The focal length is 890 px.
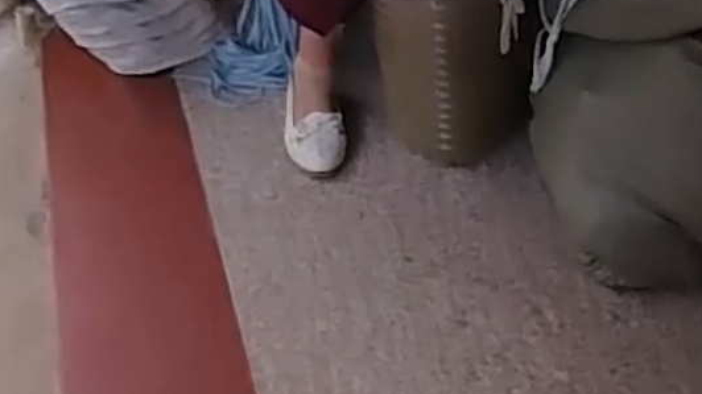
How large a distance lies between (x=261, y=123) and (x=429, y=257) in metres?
0.405

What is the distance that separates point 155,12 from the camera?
5.313 feet

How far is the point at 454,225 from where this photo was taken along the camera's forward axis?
128.0 centimetres

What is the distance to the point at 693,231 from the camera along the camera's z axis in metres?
1.084

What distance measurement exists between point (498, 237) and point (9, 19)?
1055mm

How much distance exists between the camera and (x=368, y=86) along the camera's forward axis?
4.861 ft

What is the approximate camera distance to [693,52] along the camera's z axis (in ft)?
3.318

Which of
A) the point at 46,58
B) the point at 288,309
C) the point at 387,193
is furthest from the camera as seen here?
the point at 46,58

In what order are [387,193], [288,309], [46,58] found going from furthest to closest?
[46,58], [387,193], [288,309]

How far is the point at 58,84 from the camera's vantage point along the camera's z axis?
1603 millimetres

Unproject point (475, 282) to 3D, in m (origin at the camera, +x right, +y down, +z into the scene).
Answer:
(0.169, 0.116, 1.198)

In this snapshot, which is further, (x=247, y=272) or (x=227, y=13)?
(x=227, y=13)

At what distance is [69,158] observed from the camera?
147.7 centimetres

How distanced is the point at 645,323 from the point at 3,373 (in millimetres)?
810

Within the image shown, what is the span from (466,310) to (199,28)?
74.4 centimetres

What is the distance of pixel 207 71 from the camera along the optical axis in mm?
1589

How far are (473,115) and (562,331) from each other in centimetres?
36.8

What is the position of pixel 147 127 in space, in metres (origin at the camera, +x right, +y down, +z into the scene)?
(-0.312, -0.111, 1.521)

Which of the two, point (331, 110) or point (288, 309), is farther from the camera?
point (331, 110)

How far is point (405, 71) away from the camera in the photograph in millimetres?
1323

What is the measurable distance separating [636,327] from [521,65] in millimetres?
407

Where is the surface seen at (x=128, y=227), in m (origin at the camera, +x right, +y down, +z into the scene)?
(-0.298, 0.042, 1.337)

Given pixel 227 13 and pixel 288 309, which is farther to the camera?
pixel 227 13
